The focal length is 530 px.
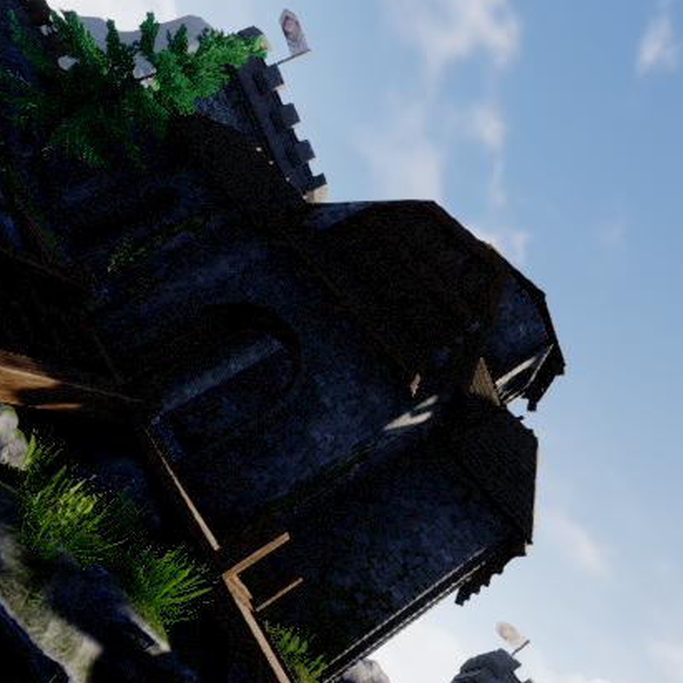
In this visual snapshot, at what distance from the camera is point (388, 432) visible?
11.1 m

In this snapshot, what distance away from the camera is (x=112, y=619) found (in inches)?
191

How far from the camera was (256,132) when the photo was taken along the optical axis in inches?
1543

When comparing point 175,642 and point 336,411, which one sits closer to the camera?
point 175,642

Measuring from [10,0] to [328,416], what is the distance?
38023 millimetres

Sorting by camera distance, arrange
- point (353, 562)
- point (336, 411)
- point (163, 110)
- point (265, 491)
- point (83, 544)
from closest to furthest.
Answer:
1. point (83, 544)
2. point (265, 491)
3. point (336, 411)
4. point (353, 562)
5. point (163, 110)

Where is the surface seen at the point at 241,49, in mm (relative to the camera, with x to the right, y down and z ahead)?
(-3454, -9844, 19546)

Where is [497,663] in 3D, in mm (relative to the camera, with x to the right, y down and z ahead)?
(11670, 24052, 37317)

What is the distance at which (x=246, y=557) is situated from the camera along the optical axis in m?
6.71

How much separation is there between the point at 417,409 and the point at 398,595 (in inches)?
173

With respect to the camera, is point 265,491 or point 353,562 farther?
point 353,562

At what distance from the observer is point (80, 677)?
15.1 ft

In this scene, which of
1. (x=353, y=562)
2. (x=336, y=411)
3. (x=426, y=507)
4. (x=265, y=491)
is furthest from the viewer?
(x=426, y=507)

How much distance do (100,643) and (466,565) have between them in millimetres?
9687

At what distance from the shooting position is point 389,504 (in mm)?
12864

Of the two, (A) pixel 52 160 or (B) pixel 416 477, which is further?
(A) pixel 52 160

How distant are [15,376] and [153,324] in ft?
20.1

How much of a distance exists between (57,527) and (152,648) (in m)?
1.68

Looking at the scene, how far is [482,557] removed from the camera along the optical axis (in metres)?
12.7

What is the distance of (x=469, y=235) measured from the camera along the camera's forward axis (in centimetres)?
1394

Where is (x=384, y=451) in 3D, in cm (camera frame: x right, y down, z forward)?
(103, 266, 1254)

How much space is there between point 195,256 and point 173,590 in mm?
13709

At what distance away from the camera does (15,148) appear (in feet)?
53.8
